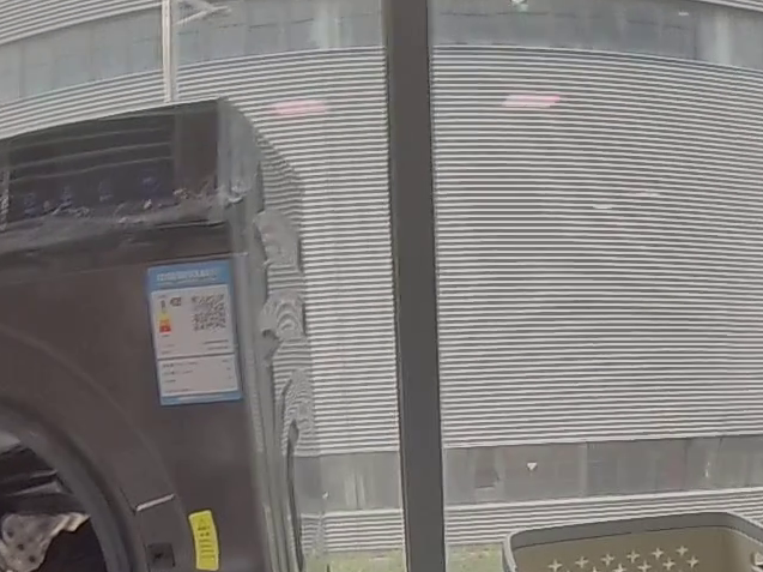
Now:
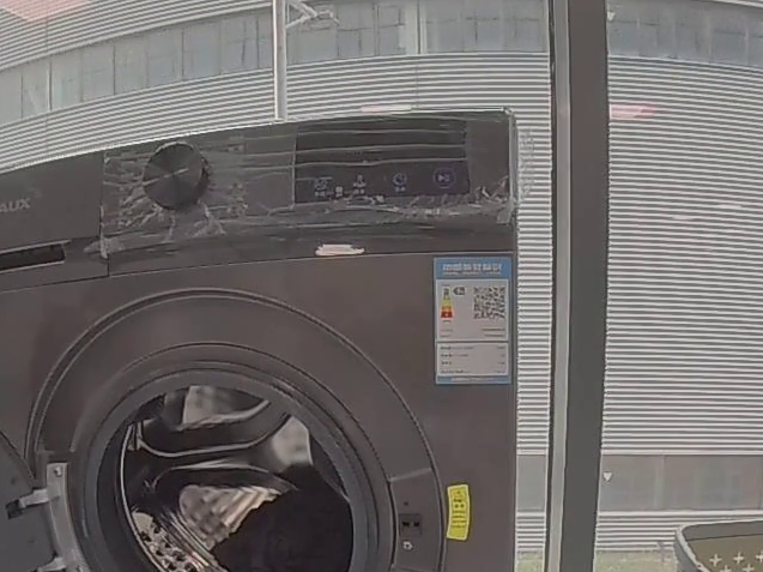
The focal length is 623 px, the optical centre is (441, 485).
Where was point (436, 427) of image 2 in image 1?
[169, 451]
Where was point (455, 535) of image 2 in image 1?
[205, 565]
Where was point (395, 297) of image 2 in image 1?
[112, 315]
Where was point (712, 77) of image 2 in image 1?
[550, 52]
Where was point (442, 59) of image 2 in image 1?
[266, 50]
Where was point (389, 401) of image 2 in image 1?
[120, 425]
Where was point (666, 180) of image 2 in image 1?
[503, 163]
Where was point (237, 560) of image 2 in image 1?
out of view
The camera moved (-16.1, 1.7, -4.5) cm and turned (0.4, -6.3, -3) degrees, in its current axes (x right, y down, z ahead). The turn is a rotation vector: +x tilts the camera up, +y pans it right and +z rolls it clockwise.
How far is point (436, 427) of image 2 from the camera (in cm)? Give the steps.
Same point in image 1: (169, 451)
Lens distortion: too large to triangulate
Depth ≈ 55.2 cm
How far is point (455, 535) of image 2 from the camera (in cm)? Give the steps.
Same point in image 1: (205, 565)
Lens distortion: too large to triangulate
Depth ≈ 58.3 cm
